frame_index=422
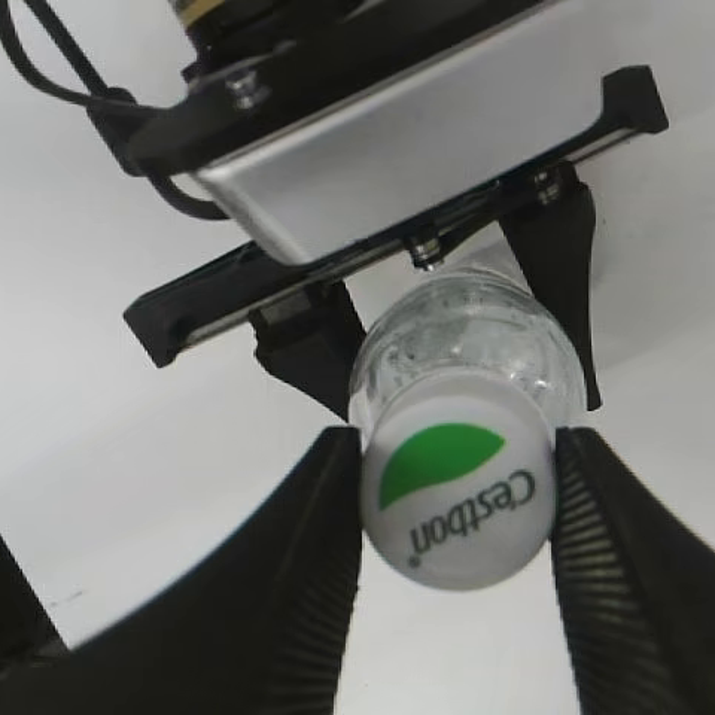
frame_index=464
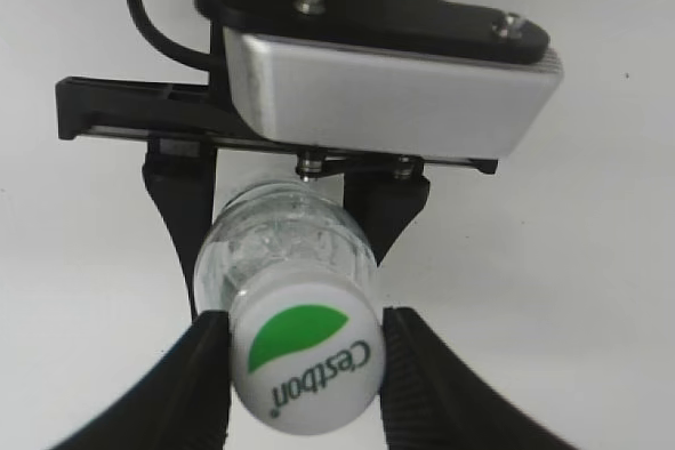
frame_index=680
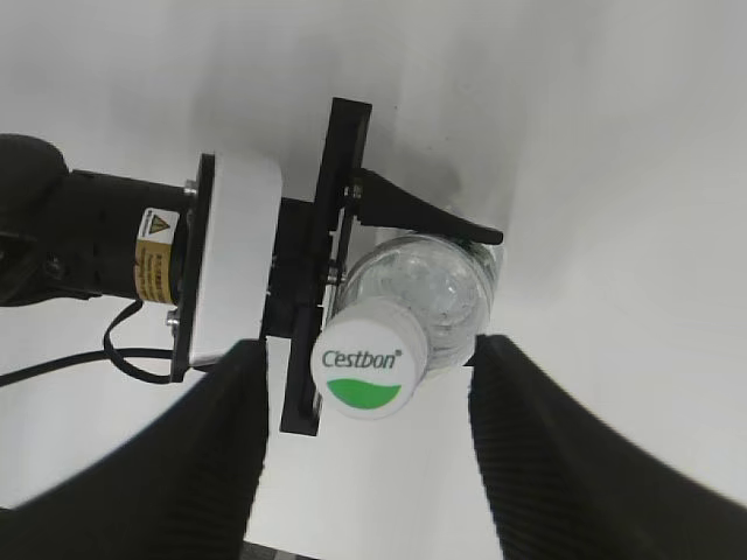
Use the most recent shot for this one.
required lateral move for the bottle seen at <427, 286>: right
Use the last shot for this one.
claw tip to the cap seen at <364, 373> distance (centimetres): 4.6
